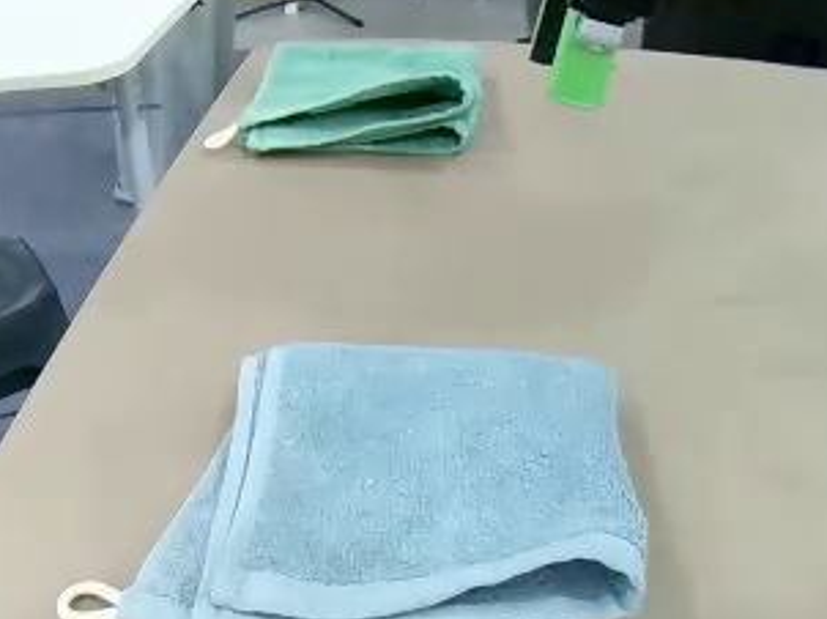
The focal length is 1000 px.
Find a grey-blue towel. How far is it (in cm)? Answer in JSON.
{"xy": [412, 513], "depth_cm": 42.5}
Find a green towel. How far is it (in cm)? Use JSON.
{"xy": [368, 99], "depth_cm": 70.3}
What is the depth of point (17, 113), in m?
2.962
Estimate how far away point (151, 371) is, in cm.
50.1
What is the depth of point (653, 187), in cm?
66.4
